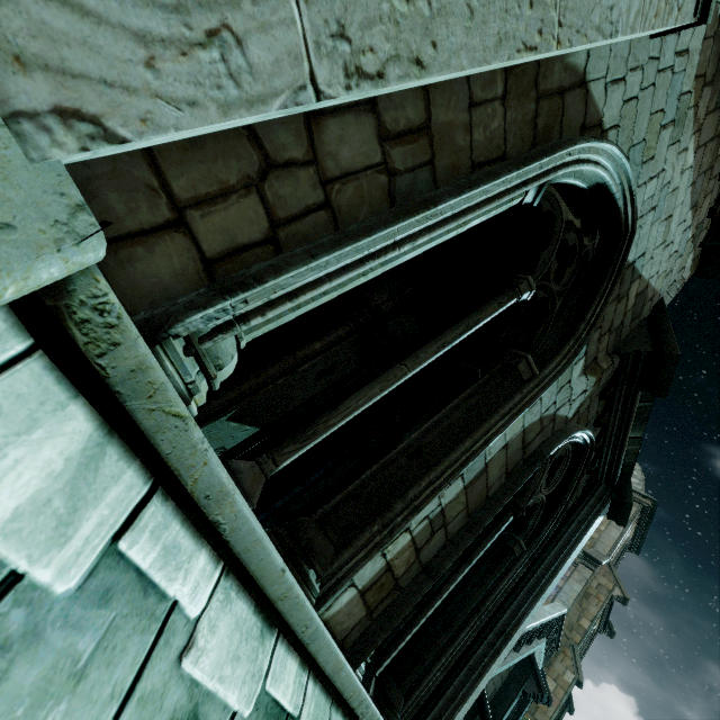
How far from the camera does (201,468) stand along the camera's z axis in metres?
1.43

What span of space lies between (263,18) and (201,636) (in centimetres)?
228

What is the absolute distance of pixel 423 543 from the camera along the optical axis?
3.28 metres

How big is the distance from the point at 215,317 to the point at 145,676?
1.33 m

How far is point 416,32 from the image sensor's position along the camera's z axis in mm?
1319

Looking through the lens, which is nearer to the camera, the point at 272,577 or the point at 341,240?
the point at 341,240

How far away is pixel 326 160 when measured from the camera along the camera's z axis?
157cm

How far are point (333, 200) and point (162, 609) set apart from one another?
184 cm

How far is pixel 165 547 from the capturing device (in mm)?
1417

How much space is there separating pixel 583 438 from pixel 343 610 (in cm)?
410

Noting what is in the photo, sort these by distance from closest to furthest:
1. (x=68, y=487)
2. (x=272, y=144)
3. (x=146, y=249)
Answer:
(x=68, y=487) < (x=146, y=249) < (x=272, y=144)

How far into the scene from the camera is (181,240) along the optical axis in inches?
52.4

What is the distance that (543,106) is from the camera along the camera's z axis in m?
2.37

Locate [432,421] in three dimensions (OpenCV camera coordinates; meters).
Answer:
(0.66, 0.56, 3.28)

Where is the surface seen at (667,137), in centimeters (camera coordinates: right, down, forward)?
(322, -233, 377)

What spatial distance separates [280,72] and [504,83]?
163 centimetres

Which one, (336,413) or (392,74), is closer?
(392,74)

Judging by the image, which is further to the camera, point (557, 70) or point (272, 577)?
point (557, 70)

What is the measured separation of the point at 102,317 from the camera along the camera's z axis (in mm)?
1069

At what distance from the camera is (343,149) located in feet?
5.28

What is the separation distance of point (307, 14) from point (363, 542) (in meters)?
2.78

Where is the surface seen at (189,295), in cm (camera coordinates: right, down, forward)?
(-65, -25, 137)

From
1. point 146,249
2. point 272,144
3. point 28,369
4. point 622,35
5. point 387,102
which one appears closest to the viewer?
point 28,369
